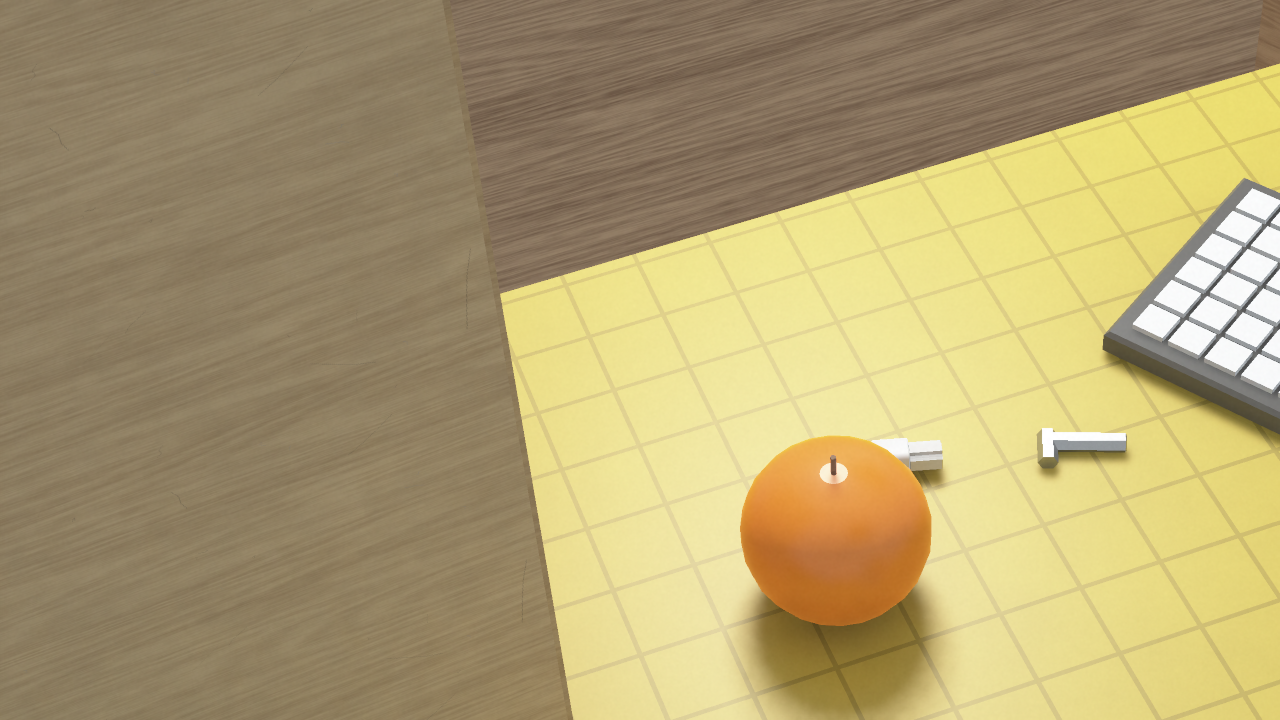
far object point column 1175, row 338 vs point column 463, row 228 ... Point column 1175, row 338
the hex key at column 1075, row 444 distance from viewpoint ... 1.15 m
point column 462, row 619 z-depth ... 0.96 m
depth at point column 591, row 316 ... 1.23 m
more remote of point column 839, row 253 and point column 76, row 25 ... Point column 839, row 253
